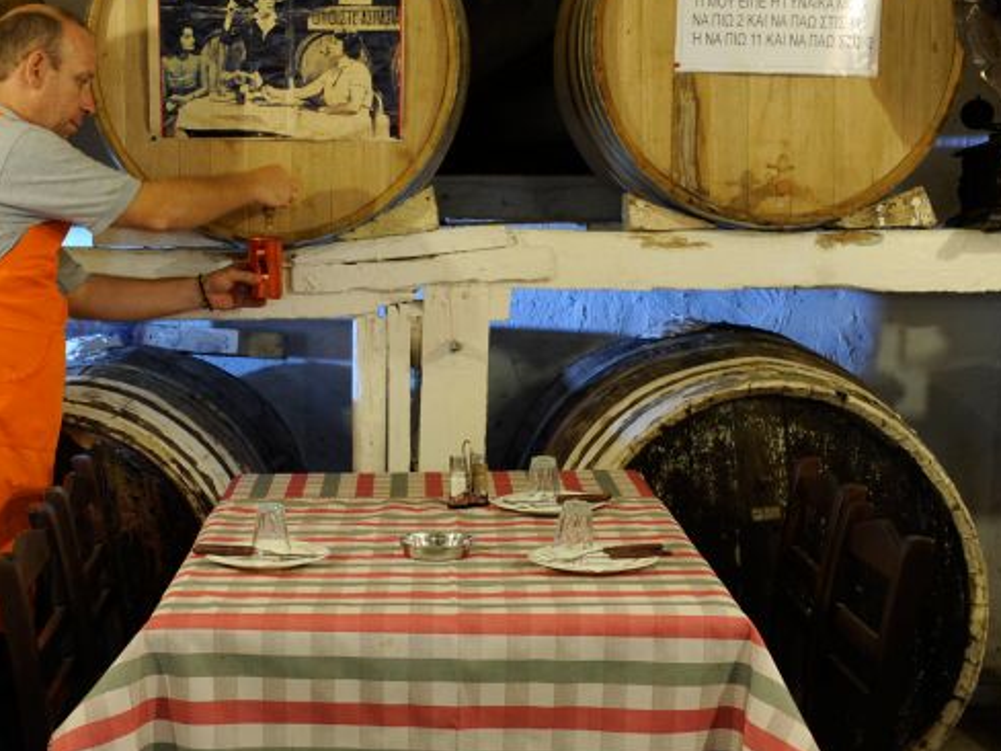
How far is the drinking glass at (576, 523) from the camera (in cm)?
255.1
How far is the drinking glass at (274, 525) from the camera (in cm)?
254.9
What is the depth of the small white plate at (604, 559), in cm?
243.9
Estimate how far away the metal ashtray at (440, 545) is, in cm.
256.1
